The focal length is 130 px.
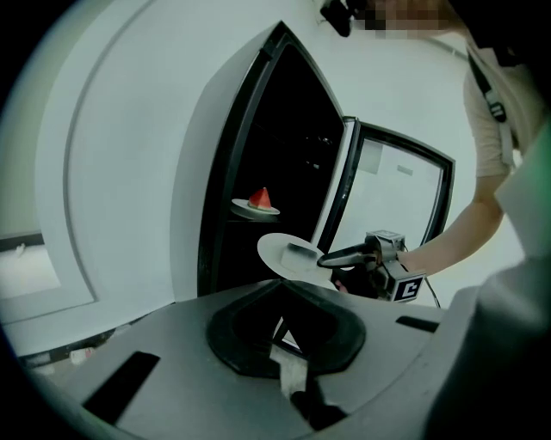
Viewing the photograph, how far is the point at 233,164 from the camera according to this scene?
0.150 meters

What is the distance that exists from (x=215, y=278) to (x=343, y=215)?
1.309 feet

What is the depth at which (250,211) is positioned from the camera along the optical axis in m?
0.330

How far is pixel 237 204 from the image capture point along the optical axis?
0.340m

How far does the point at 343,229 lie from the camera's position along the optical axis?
41.0 centimetres

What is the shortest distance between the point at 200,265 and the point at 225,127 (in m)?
0.191

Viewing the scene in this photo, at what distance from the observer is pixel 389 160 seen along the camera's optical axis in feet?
1.046

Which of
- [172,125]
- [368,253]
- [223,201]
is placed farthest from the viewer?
[172,125]

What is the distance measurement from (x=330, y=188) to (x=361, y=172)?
0.379 feet

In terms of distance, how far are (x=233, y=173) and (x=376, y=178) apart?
42.2 centimetres

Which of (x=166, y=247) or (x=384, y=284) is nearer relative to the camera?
(x=384, y=284)

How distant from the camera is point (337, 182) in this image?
394mm

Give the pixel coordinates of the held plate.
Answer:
(284,255)

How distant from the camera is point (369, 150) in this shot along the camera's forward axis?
34.0cm

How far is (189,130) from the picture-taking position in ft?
0.956

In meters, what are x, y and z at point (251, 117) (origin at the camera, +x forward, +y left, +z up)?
(0.139, 0.033, 0.129)

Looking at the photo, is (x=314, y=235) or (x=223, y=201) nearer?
(x=223, y=201)

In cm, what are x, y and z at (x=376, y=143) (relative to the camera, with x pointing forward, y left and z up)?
(32.5, -31.9, 24.4)
